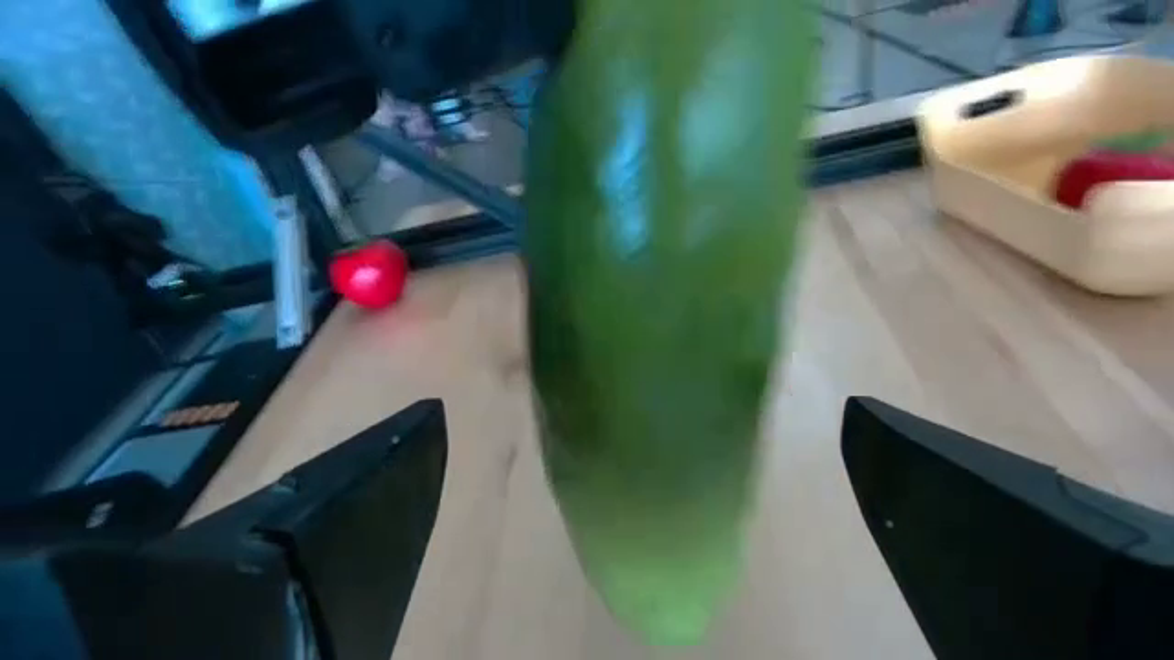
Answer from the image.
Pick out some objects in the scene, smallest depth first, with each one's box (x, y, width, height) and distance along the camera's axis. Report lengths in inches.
red vegetable: [1055, 150, 119, 59]; 13.9 in
beige plastic basket: [917, 55, 257, 240]; 18.6 in
red vegetable: [330, 240, 77, 70]; 21.6 in

